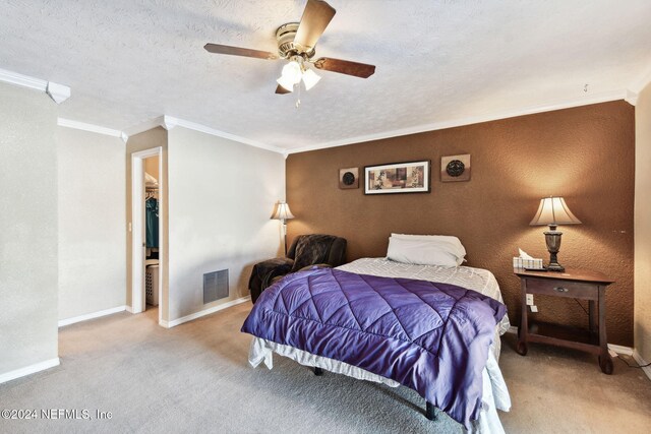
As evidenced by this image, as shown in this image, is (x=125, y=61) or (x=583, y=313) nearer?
(x=125, y=61)

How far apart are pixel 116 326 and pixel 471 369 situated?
3571 millimetres

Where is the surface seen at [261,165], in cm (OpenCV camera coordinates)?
(-96, -78, 434)

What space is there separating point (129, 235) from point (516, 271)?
439 centimetres

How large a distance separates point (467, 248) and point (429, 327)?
78.1 inches

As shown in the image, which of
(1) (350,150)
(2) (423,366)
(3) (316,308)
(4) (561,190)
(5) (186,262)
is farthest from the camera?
(1) (350,150)

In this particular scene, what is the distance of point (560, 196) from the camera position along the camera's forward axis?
9.16ft

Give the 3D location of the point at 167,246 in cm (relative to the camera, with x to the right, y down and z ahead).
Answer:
(-176, 33, 321)

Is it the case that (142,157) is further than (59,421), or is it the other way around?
(142,157)

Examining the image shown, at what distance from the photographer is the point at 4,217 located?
219cm

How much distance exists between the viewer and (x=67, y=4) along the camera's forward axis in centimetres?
147

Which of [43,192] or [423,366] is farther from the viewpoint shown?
[43,192]

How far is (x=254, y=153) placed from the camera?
4.22 meters

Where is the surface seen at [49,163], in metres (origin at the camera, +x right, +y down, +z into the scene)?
(-2.28, -0.45, 2.38)

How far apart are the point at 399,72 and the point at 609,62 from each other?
1.47 meters

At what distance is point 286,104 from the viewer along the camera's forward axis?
9.20 ft

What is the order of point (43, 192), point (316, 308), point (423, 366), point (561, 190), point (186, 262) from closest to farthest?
1. point (423, 366)
2. point (316, 308)
3. point (43, 192)
4. point (561, 190)
5. point (186, 262)

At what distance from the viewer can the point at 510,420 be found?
68.7 inches

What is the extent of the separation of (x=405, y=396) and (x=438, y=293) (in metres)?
0.75

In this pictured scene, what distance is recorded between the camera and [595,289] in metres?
2.25

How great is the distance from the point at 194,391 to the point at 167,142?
98.2 inches

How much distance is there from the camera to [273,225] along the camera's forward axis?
4.56 meters

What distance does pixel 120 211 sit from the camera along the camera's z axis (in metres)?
3.74
